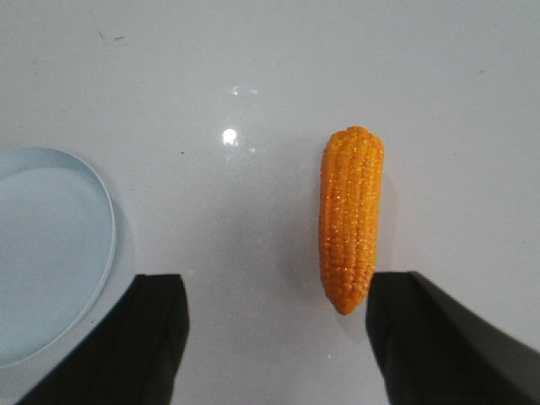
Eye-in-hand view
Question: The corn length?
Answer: 13.7 cm.

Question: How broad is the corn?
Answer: 4.0 cm.

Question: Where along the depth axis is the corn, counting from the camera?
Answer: 29.8 cm.

